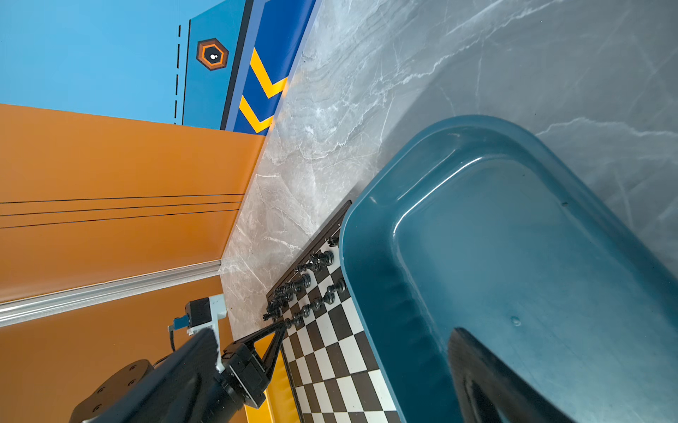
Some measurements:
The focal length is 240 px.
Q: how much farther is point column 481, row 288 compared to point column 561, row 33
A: 1.6 inches
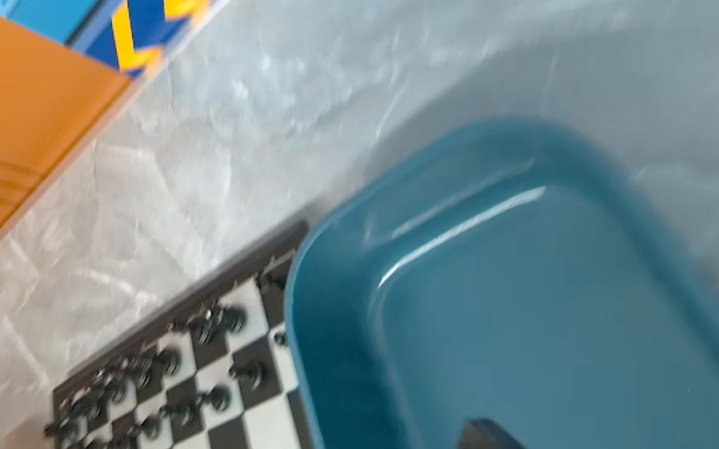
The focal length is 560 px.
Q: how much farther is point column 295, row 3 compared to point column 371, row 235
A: 4.6 inches
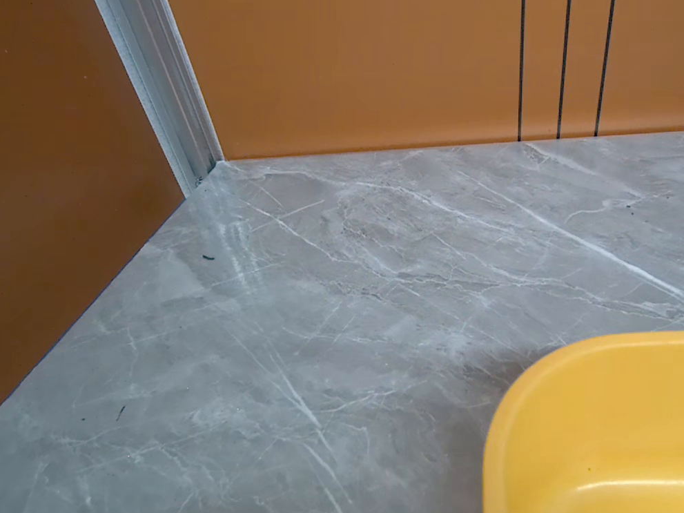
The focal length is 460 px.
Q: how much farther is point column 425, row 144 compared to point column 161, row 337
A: 7.0 inches
